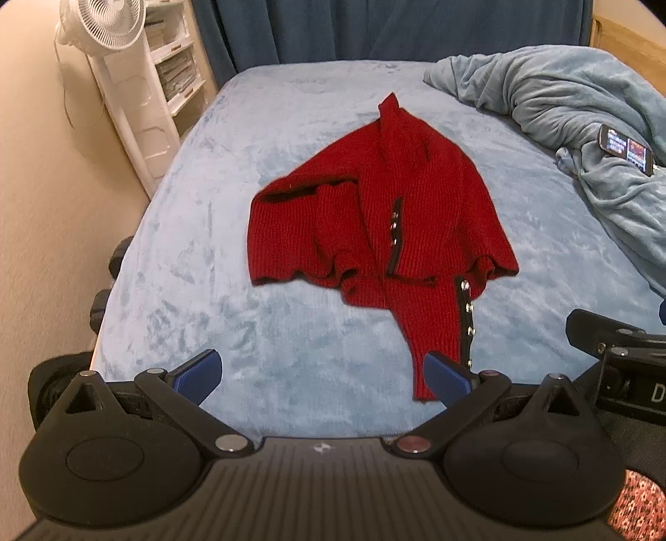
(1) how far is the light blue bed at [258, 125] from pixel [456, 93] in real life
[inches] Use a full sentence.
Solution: The distance of pixel [456, 93] from the light blue bed at [258, 125] is about 21.3 in.
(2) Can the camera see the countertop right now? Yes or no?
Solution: no
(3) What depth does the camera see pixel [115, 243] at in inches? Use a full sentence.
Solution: The range from the camera to pixel [115, 243] is 36.6 in.
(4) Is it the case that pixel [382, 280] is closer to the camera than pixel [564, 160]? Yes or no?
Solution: yes
